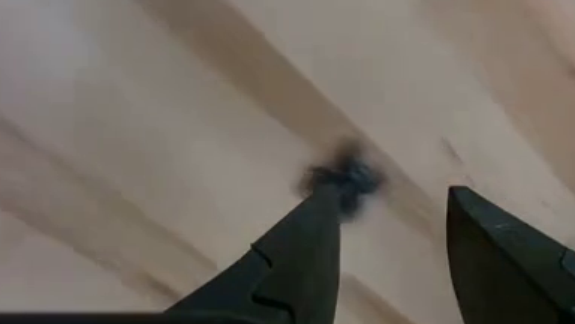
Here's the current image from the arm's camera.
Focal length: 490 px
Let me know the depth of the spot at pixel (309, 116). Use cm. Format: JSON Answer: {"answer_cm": 17.4}
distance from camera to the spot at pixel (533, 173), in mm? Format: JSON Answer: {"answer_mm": 189}
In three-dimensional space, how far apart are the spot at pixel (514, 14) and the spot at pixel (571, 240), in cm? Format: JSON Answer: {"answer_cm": 10.2}
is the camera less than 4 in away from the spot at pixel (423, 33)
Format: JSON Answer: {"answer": false}
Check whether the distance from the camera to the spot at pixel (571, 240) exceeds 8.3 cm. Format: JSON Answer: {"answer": true}
